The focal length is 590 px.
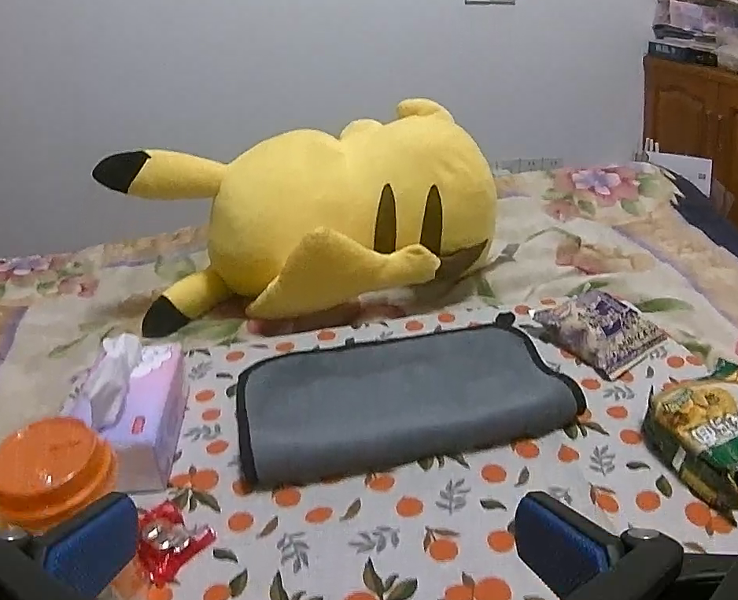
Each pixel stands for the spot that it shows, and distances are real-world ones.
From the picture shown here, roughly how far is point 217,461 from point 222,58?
4.816ft

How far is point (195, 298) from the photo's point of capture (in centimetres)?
78.1

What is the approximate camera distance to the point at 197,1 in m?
1.540

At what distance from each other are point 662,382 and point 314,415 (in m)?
0.365

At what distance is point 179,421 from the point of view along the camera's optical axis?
54.1 centimetres

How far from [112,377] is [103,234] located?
152.0 centimetres

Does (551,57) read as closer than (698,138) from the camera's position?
No

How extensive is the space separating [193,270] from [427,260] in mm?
415

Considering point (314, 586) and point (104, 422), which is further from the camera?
point (104, 422)

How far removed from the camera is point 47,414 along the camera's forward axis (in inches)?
23.68

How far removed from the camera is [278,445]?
0.475 m

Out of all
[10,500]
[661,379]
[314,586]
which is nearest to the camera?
[10,500]

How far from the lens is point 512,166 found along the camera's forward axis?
6.481ft

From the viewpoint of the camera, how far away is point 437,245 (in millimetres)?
767

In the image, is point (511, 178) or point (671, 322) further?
point (511, 178)

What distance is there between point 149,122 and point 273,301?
48.71 inches

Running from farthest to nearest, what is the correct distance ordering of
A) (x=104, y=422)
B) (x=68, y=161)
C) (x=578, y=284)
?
(x=68, y=161)
(x=578, y=284)
(x=104, y=422)

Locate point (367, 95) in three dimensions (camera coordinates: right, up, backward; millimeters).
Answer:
(0, 646, -1776)

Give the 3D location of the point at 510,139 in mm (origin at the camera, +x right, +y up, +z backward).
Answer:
(486, 556, -1930)

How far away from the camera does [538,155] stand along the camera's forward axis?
6.485 ft

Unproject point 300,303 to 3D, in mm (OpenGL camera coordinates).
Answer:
(-83, -4, -709)

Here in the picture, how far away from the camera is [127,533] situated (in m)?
0.125

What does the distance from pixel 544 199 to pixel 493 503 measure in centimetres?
79.4
